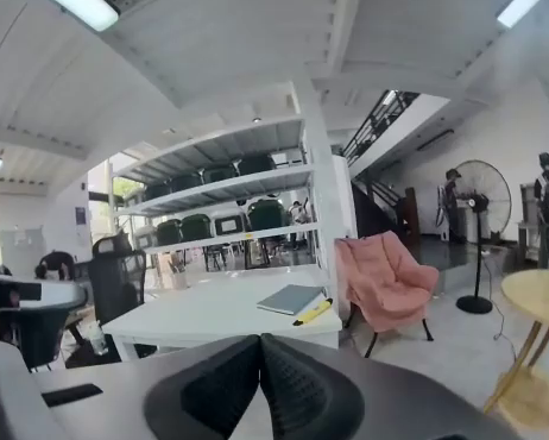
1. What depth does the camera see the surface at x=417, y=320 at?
Roughly 43.3in.
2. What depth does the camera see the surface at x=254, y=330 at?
Roughly 18.1in.
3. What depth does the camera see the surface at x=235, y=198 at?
Roughly 79.7in.
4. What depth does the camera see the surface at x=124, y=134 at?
Roughly 86.6in.
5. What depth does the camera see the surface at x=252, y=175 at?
Roughly 55.2in.
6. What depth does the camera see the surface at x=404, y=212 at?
Roughly 179.2in.
